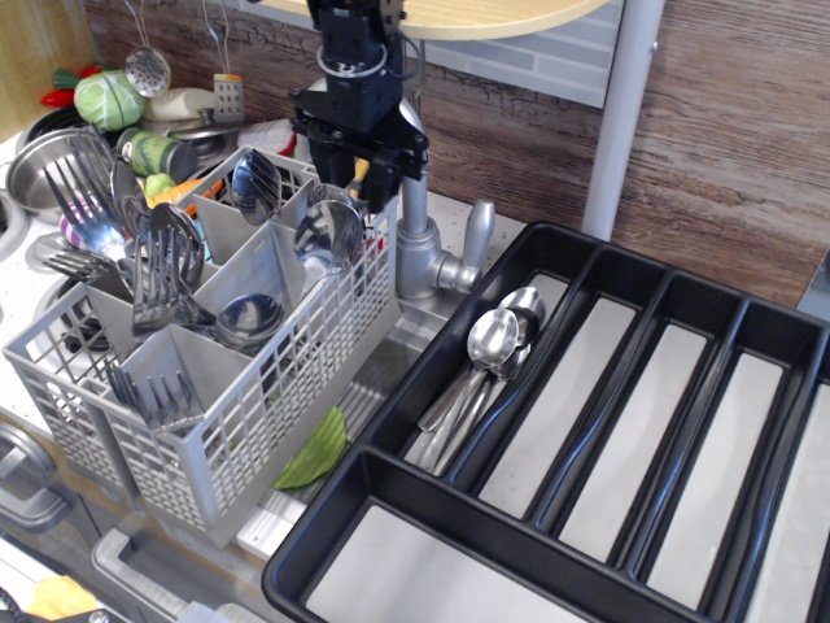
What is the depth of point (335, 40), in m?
0.447
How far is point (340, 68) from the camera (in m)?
0.457
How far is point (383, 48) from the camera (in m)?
0.469
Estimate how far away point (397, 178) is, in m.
0.537
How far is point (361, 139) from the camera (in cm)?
51.5
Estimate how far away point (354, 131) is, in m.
0.493
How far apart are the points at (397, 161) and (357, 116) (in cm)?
4.0
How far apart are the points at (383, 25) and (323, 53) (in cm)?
4.8
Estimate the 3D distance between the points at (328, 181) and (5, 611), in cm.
34.8
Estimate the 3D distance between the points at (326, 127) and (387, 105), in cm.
4.5
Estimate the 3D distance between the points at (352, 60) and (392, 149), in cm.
6.5
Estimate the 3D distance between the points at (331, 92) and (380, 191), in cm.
7.2
